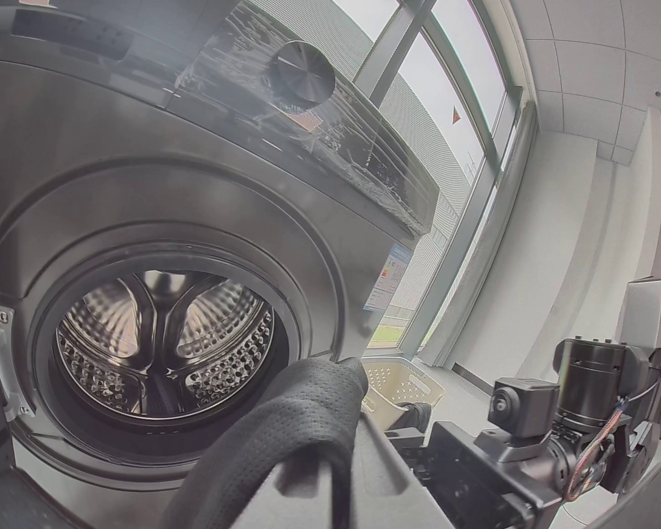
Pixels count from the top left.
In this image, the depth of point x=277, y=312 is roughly 26.7 cm.
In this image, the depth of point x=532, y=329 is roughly 163.7 cm.
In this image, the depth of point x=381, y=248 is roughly 32.5 cm.
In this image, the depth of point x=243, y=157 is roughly 17.9 cm.
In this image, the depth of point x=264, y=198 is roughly 20.7 cm.
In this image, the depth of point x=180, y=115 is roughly 13.8 cm.
